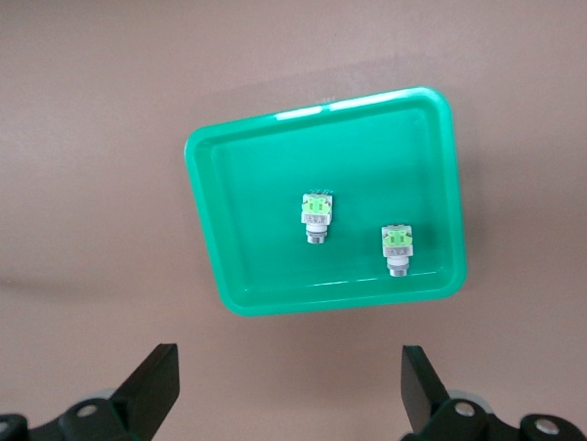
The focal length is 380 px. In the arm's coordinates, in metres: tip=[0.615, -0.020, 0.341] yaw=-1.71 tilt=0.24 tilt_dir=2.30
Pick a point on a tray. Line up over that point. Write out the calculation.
Tray: at (244, 255)
Where the gripper would land: (348, 187)
Gap right in the picture ≈ -0.149 m
Gap up in the picture ≈ -0.103 m
Picture right, in the arm's axes = (cos(yaw), sin(yaw)) = (cos(-1.71), sin(-1.71)) = (-0.139, -0.990)
Picture up, in the arm's axes = (-sin(yaw), cos(yaw)) = (0.990, -0.139)
Move = gap right × picture right + gap up × picture up = -0.149 × (-0.139, -0.990) + (-0.103) × (0.990, -0.139) = (-0.081, 0.162) m
Goal = tip + move = (0.615, -0.020) + (-0.081, 0.162) = (0.534, 0.142) m
Length of the move = √((-0.081)² + 0.162²) = 0.181 m
Lined up already (within 0.02 m)? 0.181 ≥ 0.02, so no
